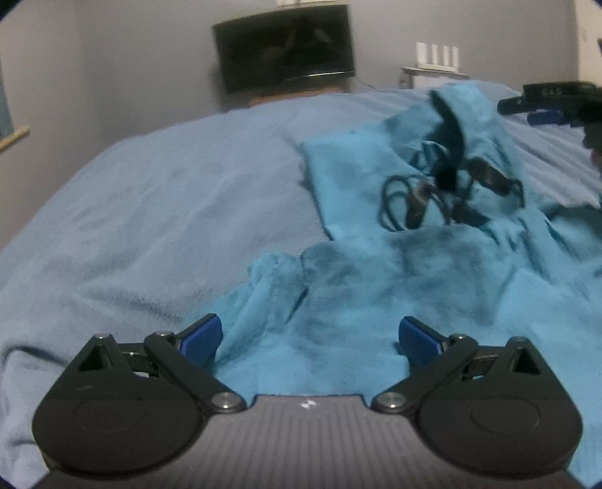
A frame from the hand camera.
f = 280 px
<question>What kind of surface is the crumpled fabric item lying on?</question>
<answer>A blanket-covered bed</answer>
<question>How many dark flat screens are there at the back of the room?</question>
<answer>One</answer>
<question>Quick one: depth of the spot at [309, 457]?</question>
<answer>44 mm, roughly.</answer>
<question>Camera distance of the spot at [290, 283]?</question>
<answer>That's 201 mm.</answer>
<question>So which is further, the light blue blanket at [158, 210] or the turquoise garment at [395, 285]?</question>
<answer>The light blue blanket sits farther back.</answer>
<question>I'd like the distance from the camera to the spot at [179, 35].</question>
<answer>It's about 1292 mm away.</answer>
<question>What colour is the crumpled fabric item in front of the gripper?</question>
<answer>The crumpled fabric item is turquoise blue.</answer>
